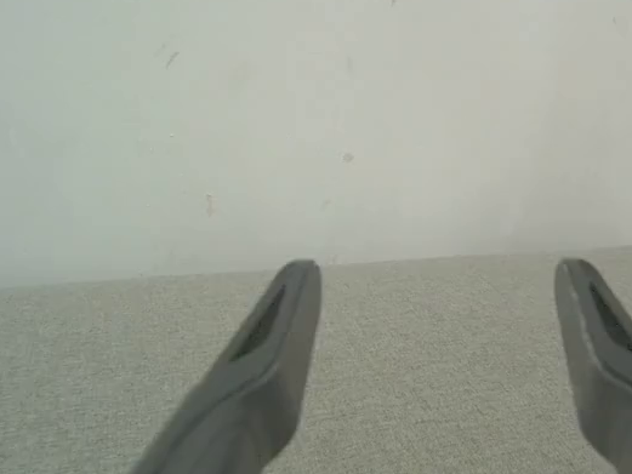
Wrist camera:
the spot at pixel x=585, y=331 depth (from camera) (cm)	8.0
the spot at pixel x=309, y=45 depth (from camera) (cm)	52.2
the spot at pixel x=237, y=113 depth (from camera) (cm)	53.9
